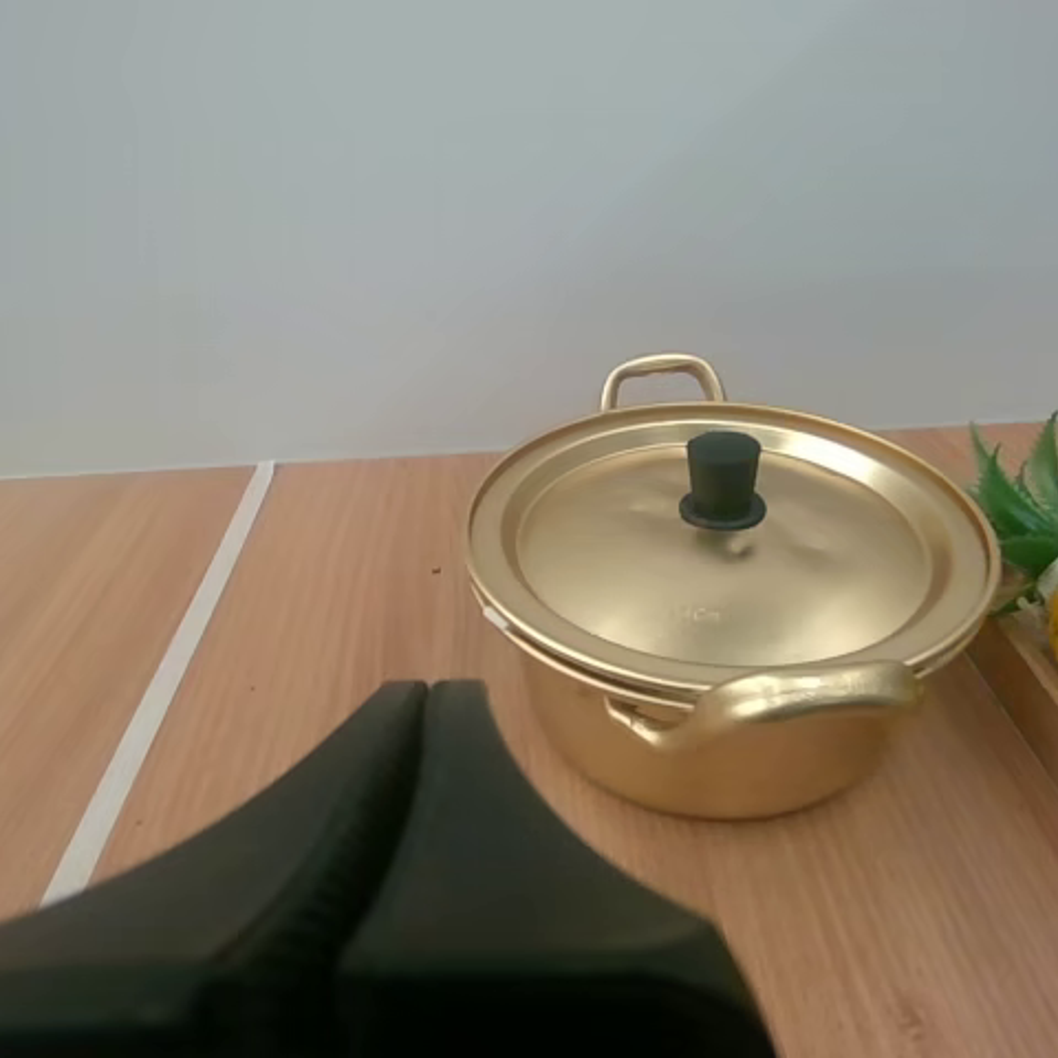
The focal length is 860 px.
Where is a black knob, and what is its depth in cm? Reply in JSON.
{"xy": [721, 481], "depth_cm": 26.7}
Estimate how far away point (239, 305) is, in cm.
44.7
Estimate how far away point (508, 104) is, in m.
0.398
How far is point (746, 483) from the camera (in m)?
0.269
